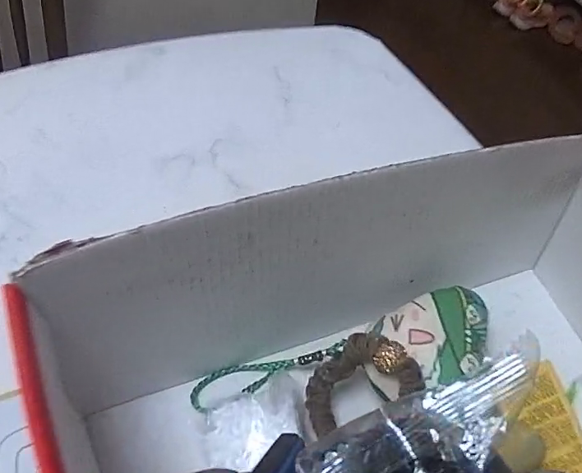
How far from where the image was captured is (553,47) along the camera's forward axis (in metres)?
2.092

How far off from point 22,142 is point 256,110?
0.569 feet

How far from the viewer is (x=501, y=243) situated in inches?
12.66

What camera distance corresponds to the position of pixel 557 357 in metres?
0.318

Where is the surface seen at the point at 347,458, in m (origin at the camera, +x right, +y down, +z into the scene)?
(0.011, 0.047, 0.125)

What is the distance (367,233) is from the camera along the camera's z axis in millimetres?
271

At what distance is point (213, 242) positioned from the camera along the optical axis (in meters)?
0.237

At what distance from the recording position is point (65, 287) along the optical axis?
0.217m

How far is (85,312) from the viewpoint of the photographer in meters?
0.231

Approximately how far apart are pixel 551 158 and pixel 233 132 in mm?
226

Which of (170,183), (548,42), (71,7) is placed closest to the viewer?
(170,183)

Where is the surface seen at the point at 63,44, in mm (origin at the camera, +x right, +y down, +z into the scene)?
(-410, -344, 1003)

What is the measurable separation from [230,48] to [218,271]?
1.000 feet

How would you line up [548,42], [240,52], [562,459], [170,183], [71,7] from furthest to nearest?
[548,42] → [71,7] → [240,52] → [170,183] → [562,459]

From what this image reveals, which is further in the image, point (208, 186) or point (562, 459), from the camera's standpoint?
point (208, 186)

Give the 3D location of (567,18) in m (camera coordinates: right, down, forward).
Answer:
(1.023, -0.868, 2.082)

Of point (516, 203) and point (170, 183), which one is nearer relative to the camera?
point (516, 203)

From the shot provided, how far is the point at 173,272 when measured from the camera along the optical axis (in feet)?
0.783

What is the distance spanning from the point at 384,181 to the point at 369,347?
0.075m

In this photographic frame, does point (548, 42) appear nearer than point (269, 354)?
No

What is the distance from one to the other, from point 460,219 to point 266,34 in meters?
0.302

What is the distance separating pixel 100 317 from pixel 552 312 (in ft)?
0.828

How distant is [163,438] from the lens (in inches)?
10.89
